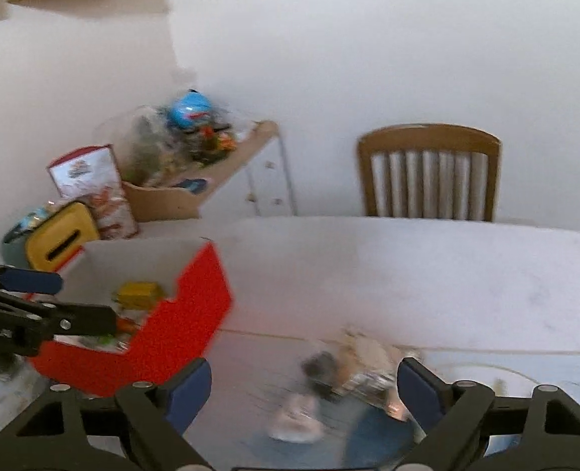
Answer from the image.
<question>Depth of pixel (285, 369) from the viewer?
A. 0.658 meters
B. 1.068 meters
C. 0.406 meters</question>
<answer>C. 0.406 meters</answer>
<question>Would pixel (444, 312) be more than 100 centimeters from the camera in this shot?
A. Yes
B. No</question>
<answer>B. No</answer>
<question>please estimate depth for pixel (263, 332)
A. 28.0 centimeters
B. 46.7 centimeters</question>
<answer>B. 46.7 centimeters</answer>
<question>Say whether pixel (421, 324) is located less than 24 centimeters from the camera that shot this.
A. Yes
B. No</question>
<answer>B. No</answer>
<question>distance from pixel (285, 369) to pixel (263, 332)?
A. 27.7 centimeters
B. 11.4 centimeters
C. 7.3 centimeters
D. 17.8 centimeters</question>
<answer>C. 7.3 centimeters</answer>
